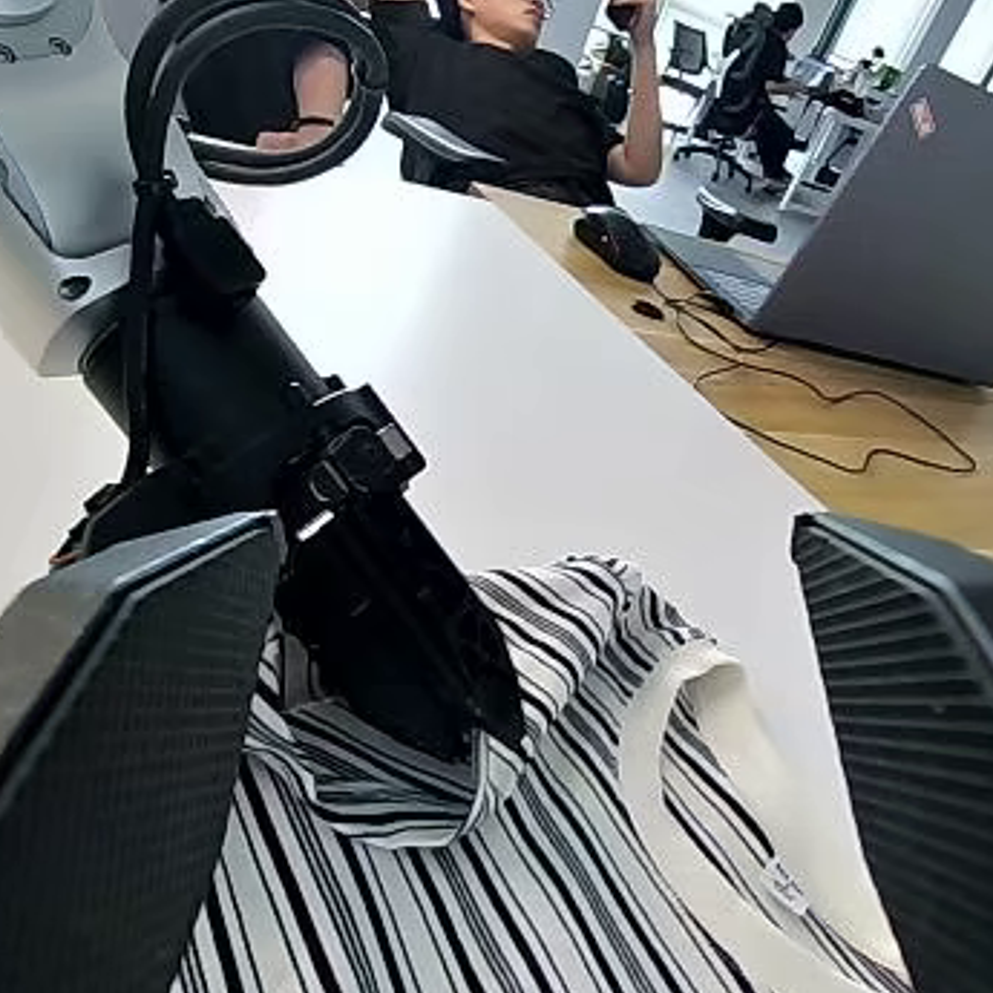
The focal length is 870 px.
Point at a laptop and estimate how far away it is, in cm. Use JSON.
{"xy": [968, 228], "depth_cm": 75.6}
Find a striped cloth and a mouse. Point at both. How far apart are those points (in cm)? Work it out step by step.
Striped cloth: pixel (430, 936), depth ≈ 21.6 cm
Mouse: pixel (608, 231), depth ≈ 79.7 cm
Offset in the image plane ≈ 35.3 cm
Depth offset = 79.7 − 21.6 = 58.1 cm
Straight-line distance = √(offset in the image plane² + depth offset²) = √(35.3² + 58.1²) = 68.0 cm
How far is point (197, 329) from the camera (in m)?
0.20
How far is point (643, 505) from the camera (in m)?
0.44
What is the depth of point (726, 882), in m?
0.26
